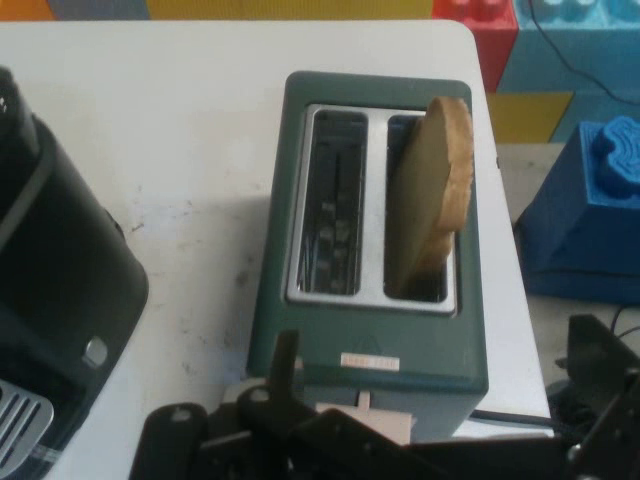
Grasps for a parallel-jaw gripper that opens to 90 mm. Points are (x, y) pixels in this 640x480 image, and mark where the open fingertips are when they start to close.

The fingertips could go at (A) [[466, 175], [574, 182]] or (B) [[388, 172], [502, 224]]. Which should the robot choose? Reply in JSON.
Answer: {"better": "B", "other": "finger_hits_object"}

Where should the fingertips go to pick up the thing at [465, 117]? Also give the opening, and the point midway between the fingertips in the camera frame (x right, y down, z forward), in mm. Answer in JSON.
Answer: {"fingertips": [[408, 175], [481, 181]], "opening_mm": 42, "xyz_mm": [71, -35, 347]}

